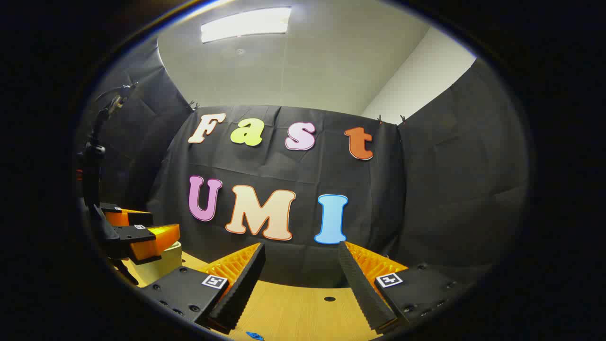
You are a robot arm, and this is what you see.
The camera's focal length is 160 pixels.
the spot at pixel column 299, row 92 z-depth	222.2 centimetres
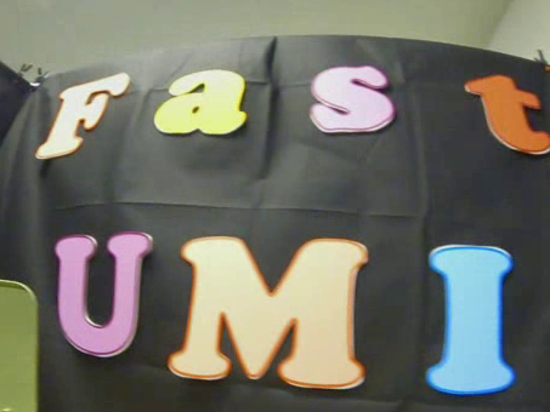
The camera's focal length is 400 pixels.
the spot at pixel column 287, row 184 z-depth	81.6 centimetres
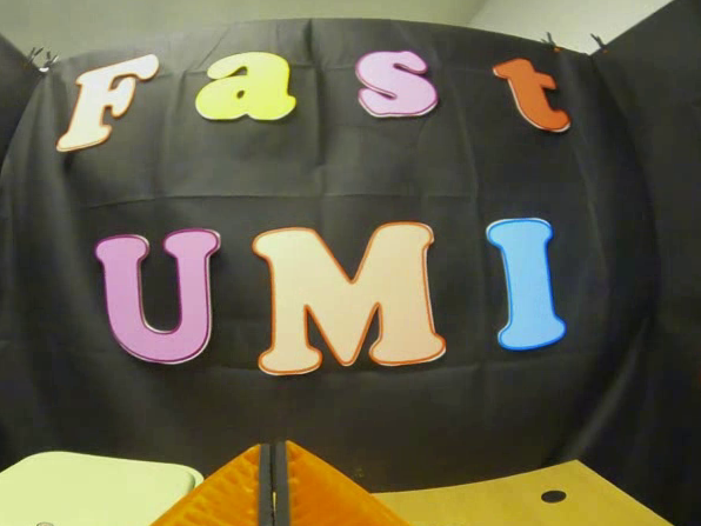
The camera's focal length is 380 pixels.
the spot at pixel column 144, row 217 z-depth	67.1 centimetres
